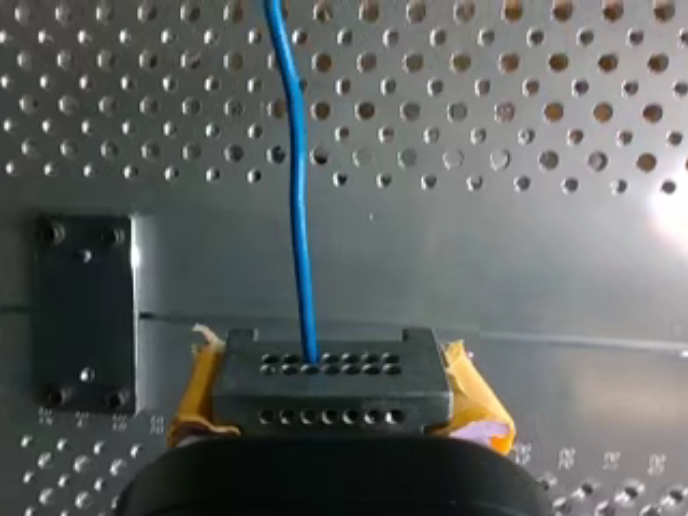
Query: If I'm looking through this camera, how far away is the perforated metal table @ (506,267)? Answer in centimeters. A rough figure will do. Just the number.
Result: 29
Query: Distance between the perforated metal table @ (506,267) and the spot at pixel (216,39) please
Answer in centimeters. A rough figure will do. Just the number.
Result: 17
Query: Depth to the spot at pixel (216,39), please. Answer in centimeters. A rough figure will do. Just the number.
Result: 29
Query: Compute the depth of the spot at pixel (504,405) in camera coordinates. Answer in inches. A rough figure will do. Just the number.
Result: 12
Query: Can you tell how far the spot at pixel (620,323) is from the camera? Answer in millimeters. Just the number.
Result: 294
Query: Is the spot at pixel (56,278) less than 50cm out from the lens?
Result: yes
